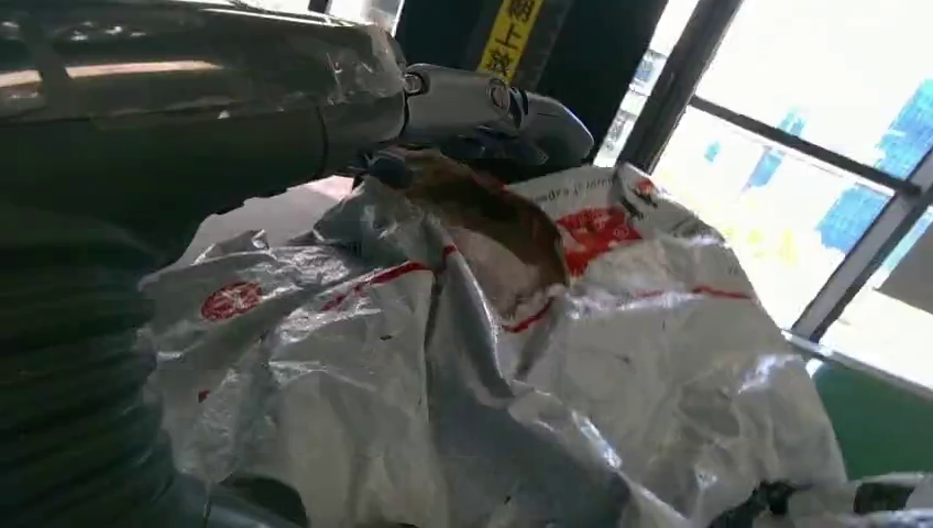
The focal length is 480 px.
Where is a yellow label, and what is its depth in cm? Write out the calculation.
Position in the image: (496, 55)
Endpoints: (493, 28), (528, 41)
Apparent span = √((528 − 493)² + (41 − 28)²) = 37 px
Physical span ≈ 2.2 cm
Depth = focal length × physical span ÷ apparent span = 480 × 2.2 ÷ 37 = 28.5 cm
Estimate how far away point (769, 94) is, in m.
1.813
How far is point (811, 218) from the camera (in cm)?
191.2
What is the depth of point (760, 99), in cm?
182.2
